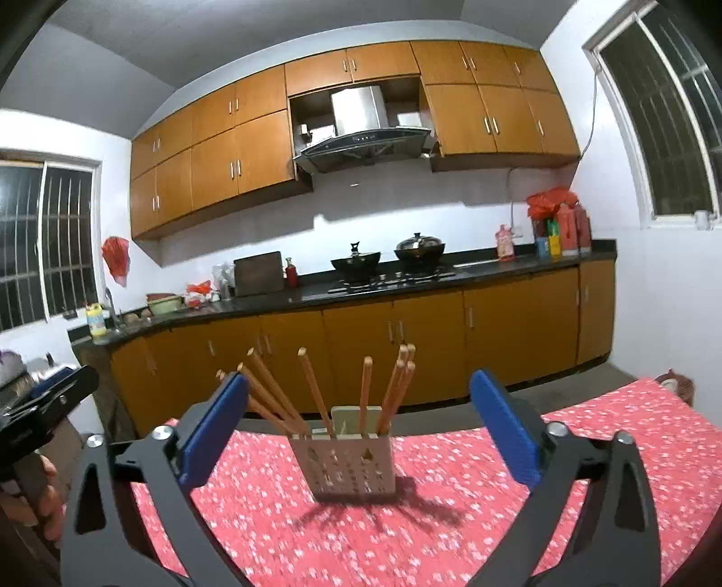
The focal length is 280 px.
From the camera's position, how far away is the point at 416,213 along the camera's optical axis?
1895 millimetres

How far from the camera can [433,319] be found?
4.678ft

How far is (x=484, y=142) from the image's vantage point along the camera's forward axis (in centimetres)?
143.1

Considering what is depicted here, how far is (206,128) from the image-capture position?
1568mm

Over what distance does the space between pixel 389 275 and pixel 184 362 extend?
1.535 metres

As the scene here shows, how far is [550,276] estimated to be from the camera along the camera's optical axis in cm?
132.1

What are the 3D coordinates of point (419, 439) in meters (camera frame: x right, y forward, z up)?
(0.109, 0.455, -0.269)

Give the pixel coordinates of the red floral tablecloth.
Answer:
(566, 527)

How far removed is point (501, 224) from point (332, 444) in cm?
200.0

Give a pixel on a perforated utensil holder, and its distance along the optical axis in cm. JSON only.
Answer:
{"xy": [344, 465], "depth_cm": 30.8}

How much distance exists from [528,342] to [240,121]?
2.348 m

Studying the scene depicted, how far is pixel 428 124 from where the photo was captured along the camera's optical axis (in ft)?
5.145

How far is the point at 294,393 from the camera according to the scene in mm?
1574

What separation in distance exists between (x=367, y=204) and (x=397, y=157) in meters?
0.406

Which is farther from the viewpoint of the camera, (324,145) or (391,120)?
(391,120)

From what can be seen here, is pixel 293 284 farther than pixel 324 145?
Yes

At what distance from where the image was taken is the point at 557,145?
1359 mm

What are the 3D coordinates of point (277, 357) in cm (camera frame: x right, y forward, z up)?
(-48.5, 154.2, -37.4)
